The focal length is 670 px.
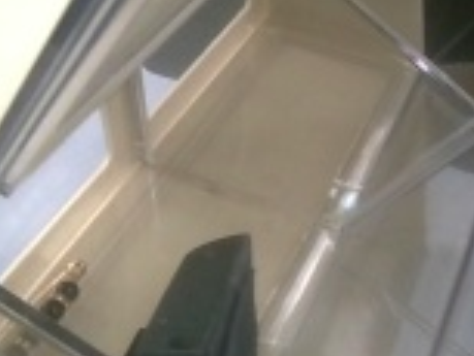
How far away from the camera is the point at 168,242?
0.252 meters

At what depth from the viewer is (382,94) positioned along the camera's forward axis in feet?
1.049

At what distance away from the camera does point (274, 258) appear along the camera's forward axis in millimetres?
249

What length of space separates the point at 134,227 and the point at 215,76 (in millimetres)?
97

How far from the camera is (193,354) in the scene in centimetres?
7.2

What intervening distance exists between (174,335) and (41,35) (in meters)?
0.072

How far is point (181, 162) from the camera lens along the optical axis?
11.06 inches

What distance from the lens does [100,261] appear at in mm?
243

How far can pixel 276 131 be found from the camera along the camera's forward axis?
0.975 ft

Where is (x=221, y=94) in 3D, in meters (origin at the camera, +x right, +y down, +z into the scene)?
(-0.006, -0.037, 0.313)

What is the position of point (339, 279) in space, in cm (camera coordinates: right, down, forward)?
(3.9, 3.9, 25.4)

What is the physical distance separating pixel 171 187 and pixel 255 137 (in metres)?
0.046

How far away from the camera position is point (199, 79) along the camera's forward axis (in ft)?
1.035

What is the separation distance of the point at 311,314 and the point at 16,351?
152mm

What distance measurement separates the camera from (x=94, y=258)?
0.799ft

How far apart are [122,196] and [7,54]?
0.478 feet

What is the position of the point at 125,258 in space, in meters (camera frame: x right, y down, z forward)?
(-0.039, 0.029, 0.245)

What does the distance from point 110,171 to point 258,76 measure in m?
0.094
